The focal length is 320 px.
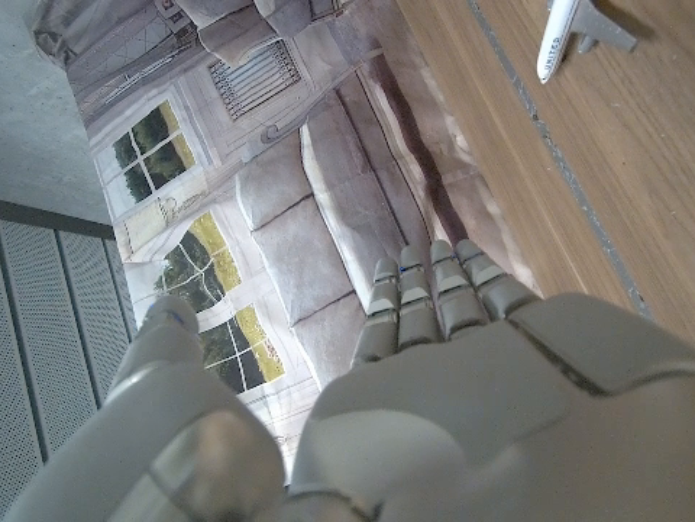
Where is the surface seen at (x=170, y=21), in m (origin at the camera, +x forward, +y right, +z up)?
(0.867, -0.428, 0.542)

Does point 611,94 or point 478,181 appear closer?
point 611,94

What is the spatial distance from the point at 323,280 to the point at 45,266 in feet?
4.61

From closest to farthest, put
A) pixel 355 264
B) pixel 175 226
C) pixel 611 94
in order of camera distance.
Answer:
pixel 611 94 → pixel 355 264 → pixel 175 226

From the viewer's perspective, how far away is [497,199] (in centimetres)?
55.1

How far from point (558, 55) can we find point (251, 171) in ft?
1.85

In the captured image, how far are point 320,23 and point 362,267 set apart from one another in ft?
1.80

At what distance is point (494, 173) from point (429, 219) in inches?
5.15

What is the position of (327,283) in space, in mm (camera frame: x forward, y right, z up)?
(600, -32, -38)

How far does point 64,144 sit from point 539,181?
1.58 metres

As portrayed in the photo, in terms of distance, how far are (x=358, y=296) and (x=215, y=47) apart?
0.66 m

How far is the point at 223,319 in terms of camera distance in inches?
27.60

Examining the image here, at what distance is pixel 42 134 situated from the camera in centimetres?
123.5

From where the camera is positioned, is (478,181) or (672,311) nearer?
(672,311)

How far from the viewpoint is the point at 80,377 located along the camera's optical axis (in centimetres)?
131.5

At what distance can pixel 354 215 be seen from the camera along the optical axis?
0.59 metres

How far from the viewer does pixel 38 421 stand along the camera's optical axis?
3.784ft

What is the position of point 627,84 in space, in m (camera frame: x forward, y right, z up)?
(0.197, 0.186, 0.107)

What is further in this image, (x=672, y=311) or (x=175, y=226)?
(x=175, y=226)

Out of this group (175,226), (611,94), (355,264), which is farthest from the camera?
(175,226)

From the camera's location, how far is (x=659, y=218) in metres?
0.21

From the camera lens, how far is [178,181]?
0.80m

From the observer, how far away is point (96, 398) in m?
1.32
